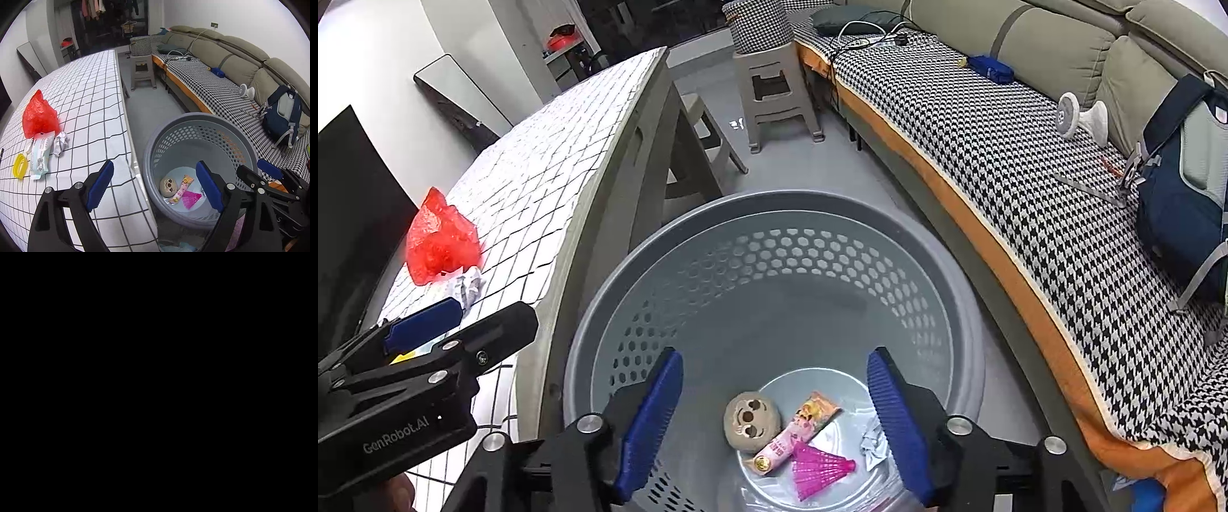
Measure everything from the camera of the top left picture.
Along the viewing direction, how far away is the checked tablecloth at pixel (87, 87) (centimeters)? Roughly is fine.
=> 35cm
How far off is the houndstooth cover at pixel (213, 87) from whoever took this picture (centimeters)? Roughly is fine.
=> 86cm
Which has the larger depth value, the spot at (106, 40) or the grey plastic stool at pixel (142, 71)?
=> The spot at (106, 40)
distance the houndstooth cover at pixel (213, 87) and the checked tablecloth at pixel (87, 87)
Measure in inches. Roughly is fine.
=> 36in
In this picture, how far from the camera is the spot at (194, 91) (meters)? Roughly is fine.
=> 0.90m
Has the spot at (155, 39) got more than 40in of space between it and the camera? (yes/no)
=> Yes
